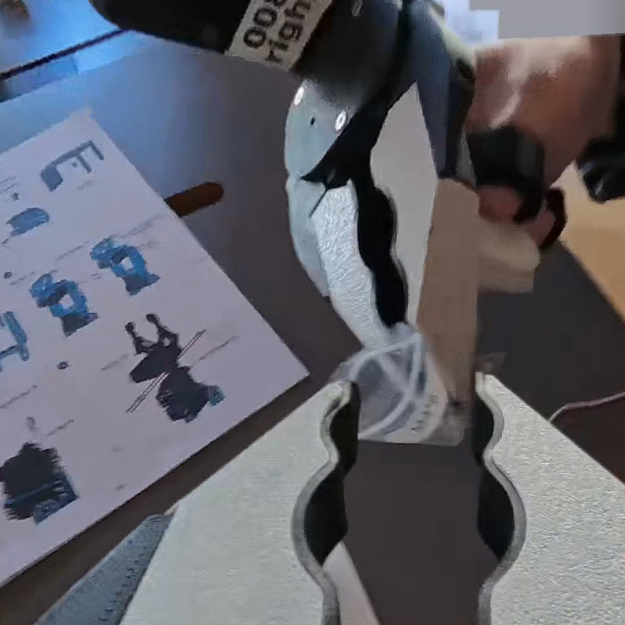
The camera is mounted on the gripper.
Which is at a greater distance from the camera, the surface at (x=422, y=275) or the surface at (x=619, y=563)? surface at (x=422, y=275)
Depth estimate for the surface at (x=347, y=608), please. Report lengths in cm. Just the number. 25.2
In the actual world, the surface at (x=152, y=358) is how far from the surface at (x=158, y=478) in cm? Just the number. 7.1
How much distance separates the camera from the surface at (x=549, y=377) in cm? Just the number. 29.4
